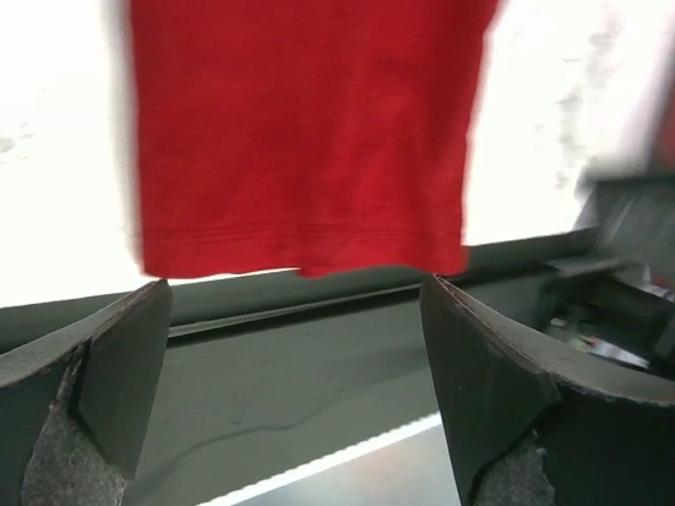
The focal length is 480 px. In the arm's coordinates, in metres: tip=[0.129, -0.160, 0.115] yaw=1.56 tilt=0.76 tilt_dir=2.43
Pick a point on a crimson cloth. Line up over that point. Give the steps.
Crimson cloth: at (306, 65)
Going straight down, the gripper lands at: (186, 216)
Offset right in the picture ~ 0.066 m
Offset up in the picture ~ 0.069 m
Picture right, in the arm's axes = (cos(yaw), sin(yaw)) = (cos(1.56), sin(1.56)) = (0.011, 1.000)
Picture up, in the arm's axes = (-sin(yaw), cos(yaw)) = (-1.000, 0.011)
Move = offset right * picture right + offset up * picture up = 0.066 * (0.011, 1.000) + 0.069 * (-1.000, 0.011) = (-0.068, 0.067) m
New position = tip + move = (0.129, -0.160) + (-0.068, 0.067) = (0.061, -0.093) m
Length of the move = sqrt((-0.068)**2 + 0.067**2) = 0.095 m
Lined up to begin with (within 0.02 m)? 0.095 >= 0.02, so no
